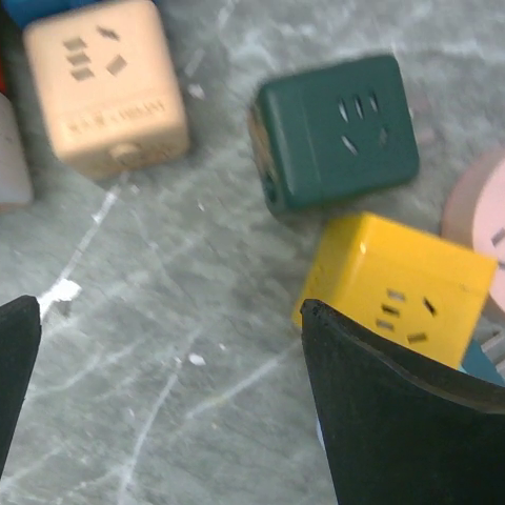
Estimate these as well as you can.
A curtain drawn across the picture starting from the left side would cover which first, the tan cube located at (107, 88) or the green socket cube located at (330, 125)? The tan cube
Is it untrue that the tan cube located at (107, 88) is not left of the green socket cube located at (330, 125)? Yes
